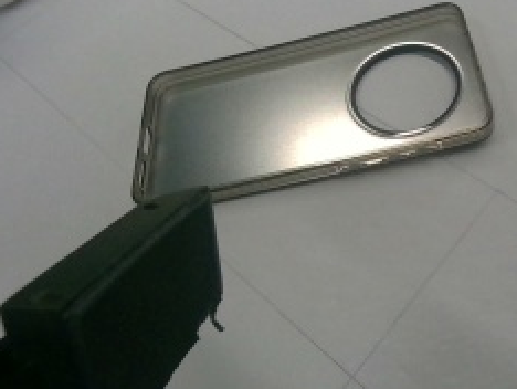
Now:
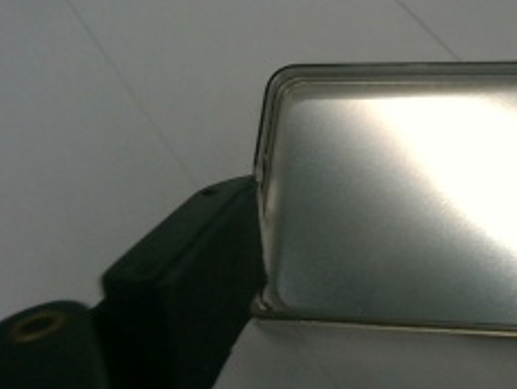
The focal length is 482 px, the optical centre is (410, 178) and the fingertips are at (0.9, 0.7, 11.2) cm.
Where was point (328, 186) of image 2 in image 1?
[191, 135]
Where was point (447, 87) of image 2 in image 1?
[255, 66]
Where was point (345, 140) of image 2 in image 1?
[199, 108]
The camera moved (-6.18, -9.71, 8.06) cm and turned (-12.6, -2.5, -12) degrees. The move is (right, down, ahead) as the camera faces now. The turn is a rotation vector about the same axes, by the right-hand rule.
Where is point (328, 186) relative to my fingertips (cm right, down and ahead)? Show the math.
Same point in image 1: (191, 135)
Lens distortion: small
With the camera's turn undone = (191, 135) rotated by (12.6, 2.5, 12) degrees = (230, -18)
Shift in y = -18 - 186 = -204 px
Pixels from centre = -18 - 178 = -196 px
Depth = (focal length × move down - pixels from centre × move ahead) / shift = (482 × (-9.71) - (-196) × 8.06) / (-204) = (-4680.22 - (-1579.76)) / (-204) = -3100.46 / (-204) = 15.2 cm
Right of the camera = (x - centre x) × depth / focal length = (328 - 410) × 15.2 / 482 = -2.6 cm
Down from the camera = (y - centre y) × depth / focal length = (186 - 178) × 15.2 / 482 = 0.3 cm
Offset = (right, down, depth) - fingertips = (-2.6, 0.3, 15.2) - (0.9, 0.7, 11.2) = (-3.5, -0.4, 4.0) cm
Between the fingers? no
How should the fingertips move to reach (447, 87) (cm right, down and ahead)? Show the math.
Same point in image 1: (255, 66)
Lens distortion: small
With the camera's turn undone = (255, 66) rotated by (12.6, 2.5, 12) degrees = (305, -82)
Shift in y = -82 - 87 = -169 px
Pixels from centre = -82 - 178 = -260 px
Depth = (focal length × move down - pixels from centre × move ahead) / shift = (482 × (-9.71) - (-260) × 8.06) / (-169) = (-4680.22 - (-2095.6)) / (-169) = -2584.62 / (-169) = 15.3 cm
Right of the camera = (x - centre x) × depth / focal length = (447 - 410) × 15.3 / 482 = 1.2 cm
Down from the camera = (y - centre y) × depth / focal length = (87 - 178) × 15.3 / 482 = -2.9 cm
Offset = (right, down, depth) - fingertips = (1.2, -2.9, 15.3) - (0.9, 0.7, 11.2) = (0.3, -3.6, 4.1) cm
Between the fingers? no
